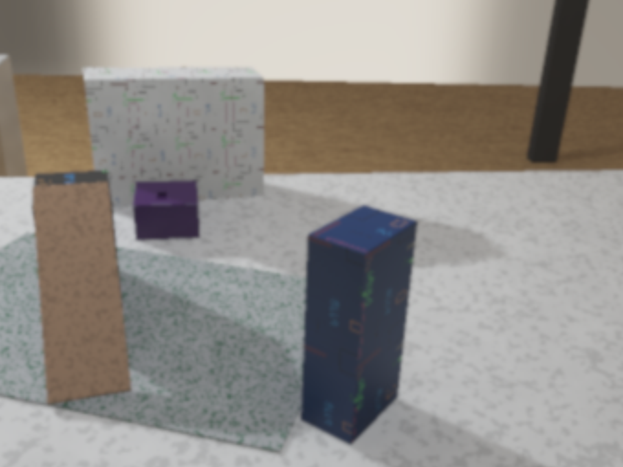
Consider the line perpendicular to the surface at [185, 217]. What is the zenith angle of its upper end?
Approximately 90°
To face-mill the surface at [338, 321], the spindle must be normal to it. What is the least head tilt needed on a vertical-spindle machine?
Approximately 90°
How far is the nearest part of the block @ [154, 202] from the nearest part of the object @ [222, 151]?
Approximately 3.4 cm
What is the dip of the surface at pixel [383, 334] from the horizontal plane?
Approximately 90°
